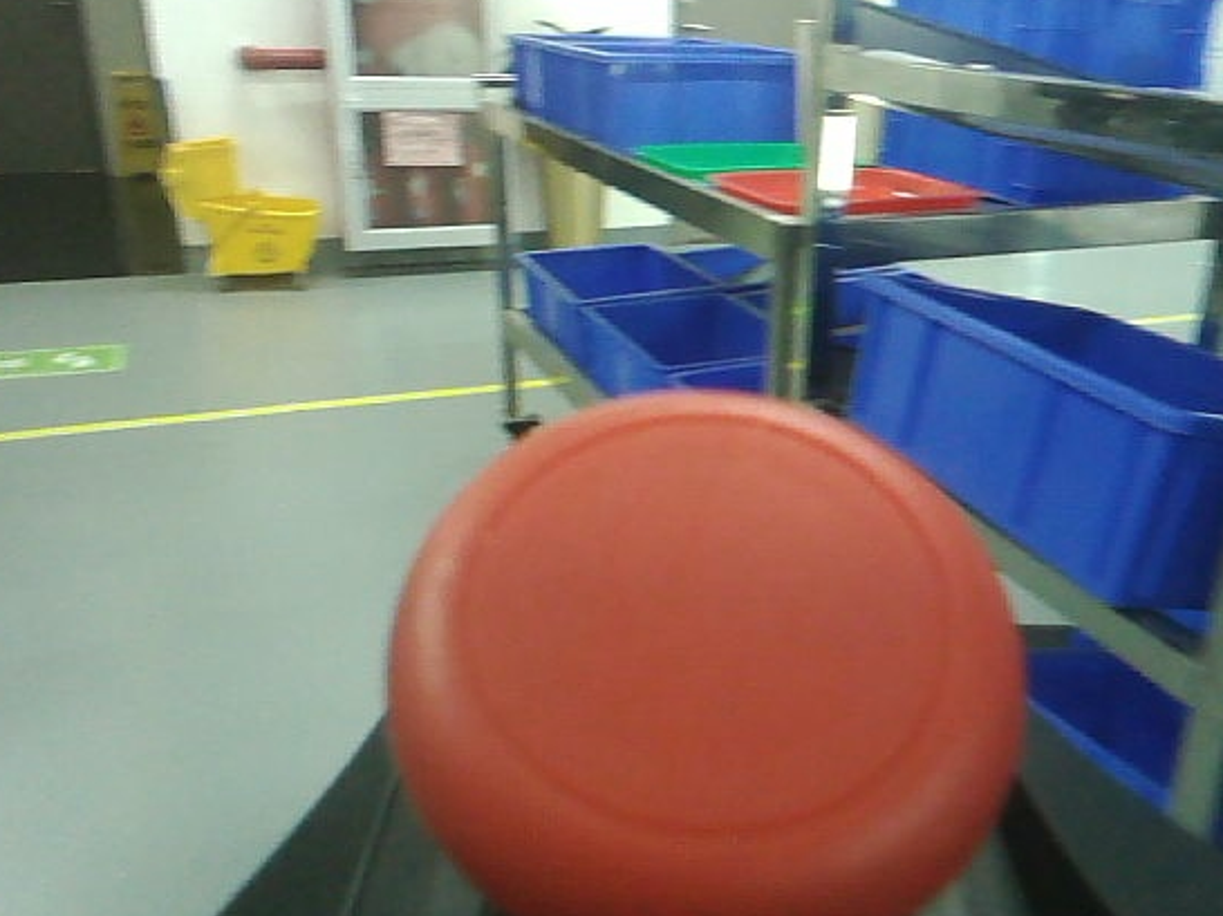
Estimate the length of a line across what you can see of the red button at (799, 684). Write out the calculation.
Real size ≈ 4.4 cm
Opposite edges: (388, 684), (1024, 684)
Size in the image = 1024 - 388 = 636 px
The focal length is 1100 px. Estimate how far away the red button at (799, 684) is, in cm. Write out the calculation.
Depth = focal length × real size / size in the image = 1100 × 4.4 / 636 = 7.6 cm
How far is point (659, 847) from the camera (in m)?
0.067
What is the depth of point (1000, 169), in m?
1.649
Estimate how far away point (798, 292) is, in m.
1.327
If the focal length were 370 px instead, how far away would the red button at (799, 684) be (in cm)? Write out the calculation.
Depth = focal length × real size / size in the image = 370 × 4.4 / 636 = 2.6 cm
